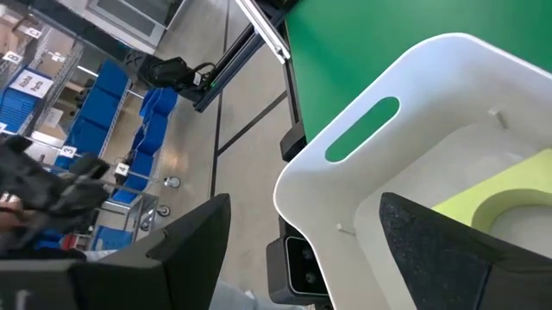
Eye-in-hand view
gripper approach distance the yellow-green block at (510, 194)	26 millimeters
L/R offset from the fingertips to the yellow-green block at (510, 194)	right 104 millimeters
